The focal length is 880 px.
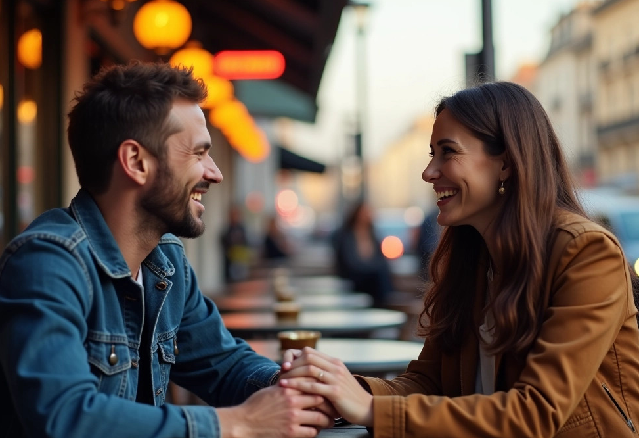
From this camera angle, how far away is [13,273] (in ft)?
5.40

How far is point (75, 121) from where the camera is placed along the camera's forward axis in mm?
1913

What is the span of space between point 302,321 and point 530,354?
2564 mm

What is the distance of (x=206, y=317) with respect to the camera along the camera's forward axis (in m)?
2.25

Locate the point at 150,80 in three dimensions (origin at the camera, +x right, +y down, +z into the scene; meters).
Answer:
(-0.37, -0.30, 1.90)

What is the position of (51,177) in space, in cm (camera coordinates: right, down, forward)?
(-200, -31, 651)

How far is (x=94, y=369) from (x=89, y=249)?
242 millimetres

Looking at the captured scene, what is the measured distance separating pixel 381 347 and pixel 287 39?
8455 millimetres

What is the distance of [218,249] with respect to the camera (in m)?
17.3

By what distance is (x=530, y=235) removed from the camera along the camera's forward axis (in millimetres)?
1946

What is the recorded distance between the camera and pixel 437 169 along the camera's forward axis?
2.14m

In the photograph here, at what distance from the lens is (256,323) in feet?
14.0

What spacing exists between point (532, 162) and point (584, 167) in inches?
2162

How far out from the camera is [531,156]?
2.03 meters

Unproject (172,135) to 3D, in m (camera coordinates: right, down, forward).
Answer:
(-0.32, -0.18, 1.91)

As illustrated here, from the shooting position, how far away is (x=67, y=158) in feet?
21.8

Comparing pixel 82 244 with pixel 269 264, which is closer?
pixel 82 244

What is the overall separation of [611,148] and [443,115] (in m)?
46.4

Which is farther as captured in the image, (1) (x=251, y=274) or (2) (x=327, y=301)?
(1) (x=251, y=274)

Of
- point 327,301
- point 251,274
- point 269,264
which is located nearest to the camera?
point 327,301

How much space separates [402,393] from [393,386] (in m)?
0.03

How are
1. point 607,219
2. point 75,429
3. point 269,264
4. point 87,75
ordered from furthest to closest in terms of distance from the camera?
point 269,264 → point 607,219 → point 87,75 → point 75,429

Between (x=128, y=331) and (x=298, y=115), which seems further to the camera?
(x=298, y=115)
